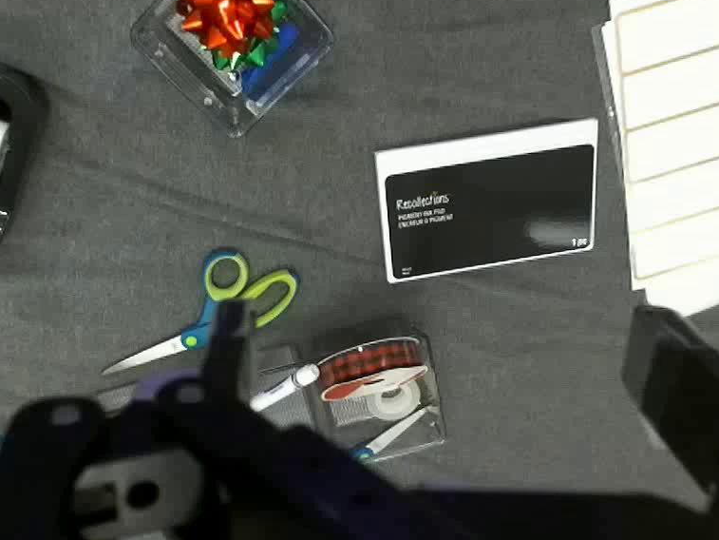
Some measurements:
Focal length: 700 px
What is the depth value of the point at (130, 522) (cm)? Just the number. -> 11.2
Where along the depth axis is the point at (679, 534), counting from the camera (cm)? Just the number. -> 9.1
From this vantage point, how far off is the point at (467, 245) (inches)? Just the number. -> 25.9
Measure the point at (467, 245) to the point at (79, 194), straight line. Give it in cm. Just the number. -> 35.0
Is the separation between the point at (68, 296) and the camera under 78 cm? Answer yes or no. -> yes
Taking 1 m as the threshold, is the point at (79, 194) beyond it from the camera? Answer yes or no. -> no
